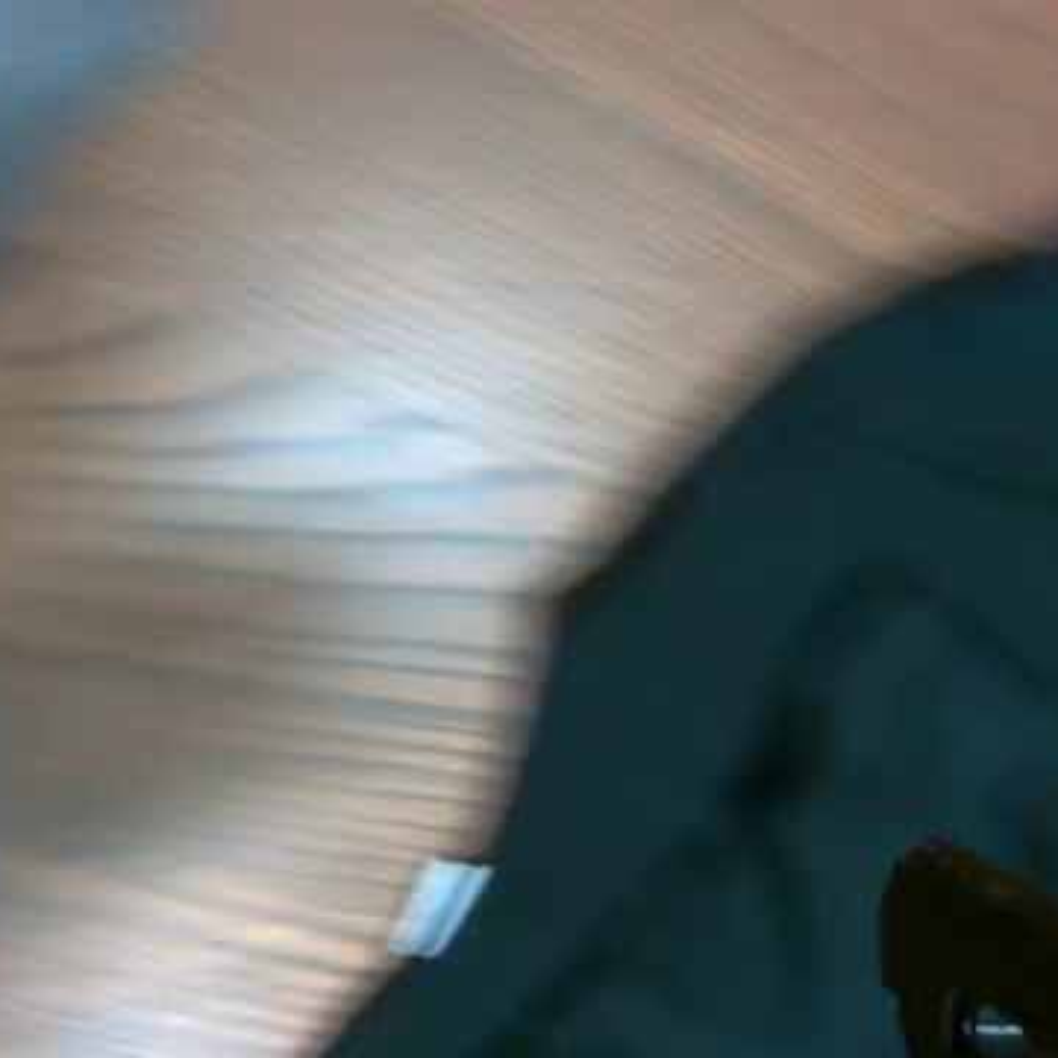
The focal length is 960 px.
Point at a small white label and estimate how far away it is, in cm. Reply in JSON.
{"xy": [451, 883], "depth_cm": 24.3}
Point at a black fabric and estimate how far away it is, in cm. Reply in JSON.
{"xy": [974, 618], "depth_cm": 28.3}
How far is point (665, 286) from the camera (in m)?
0.245
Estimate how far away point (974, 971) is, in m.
0.080
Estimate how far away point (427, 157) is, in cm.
22.4
